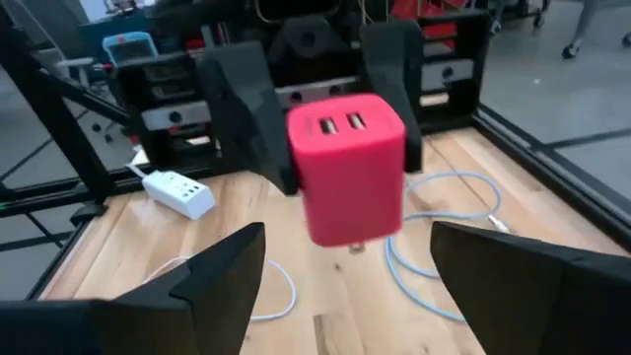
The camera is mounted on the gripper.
Query: How far are the fingers' ends from the block at pixel (347, 177)?
Result: 2.7 cm
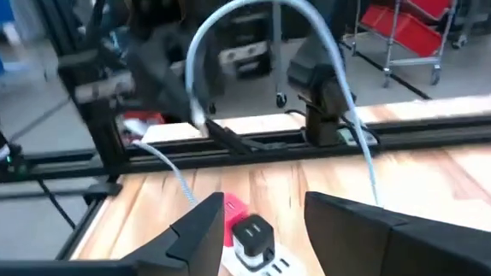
Query: How far are the fingers' ends from the black plug at pixel (251, 232)?
Result: 15.2 cm
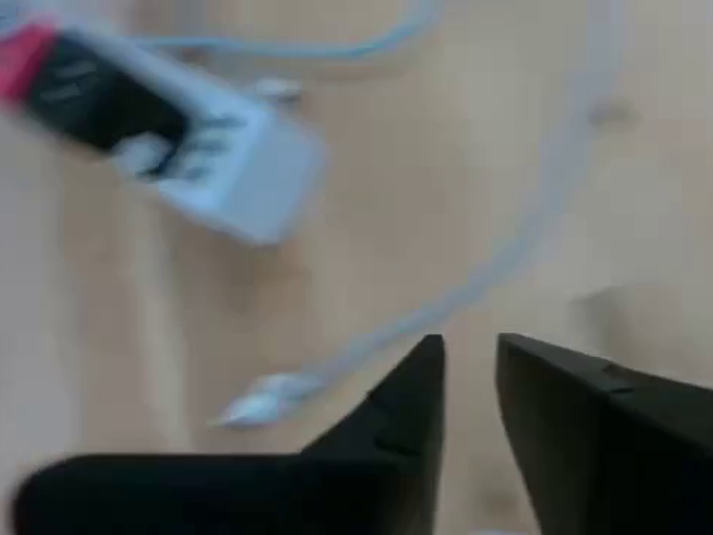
Query: How far are the fingers' ends from the plug at pixel (260, 399)?
Result: 11.6 cm
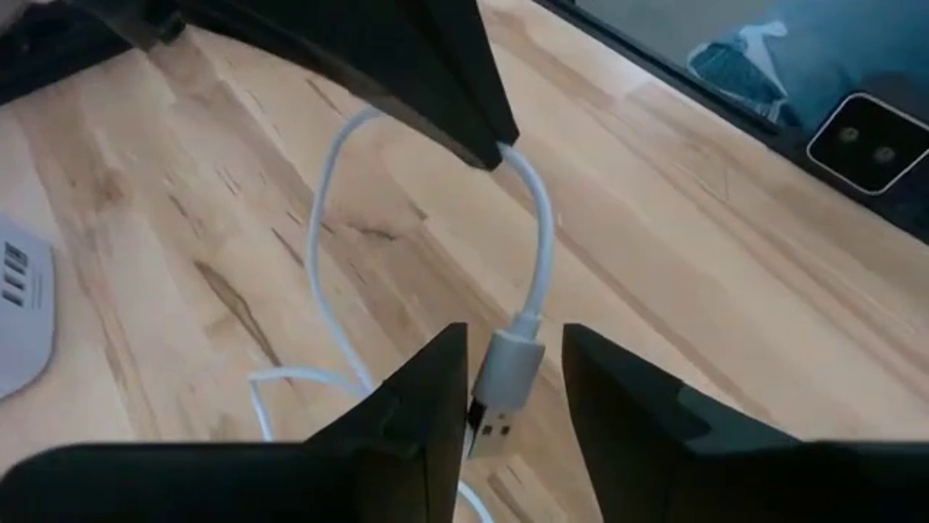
Query: How far are the fingers' ends from the silver-tipped plug at pixel (500, 391)?
Result: 1.0 cm
